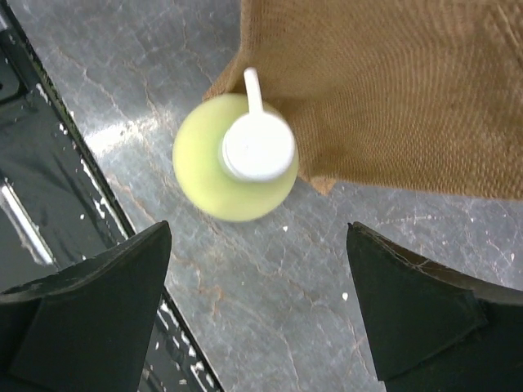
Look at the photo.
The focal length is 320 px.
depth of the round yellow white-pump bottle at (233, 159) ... 13 centimetres
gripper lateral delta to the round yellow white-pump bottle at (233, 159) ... left by 1 centimetre
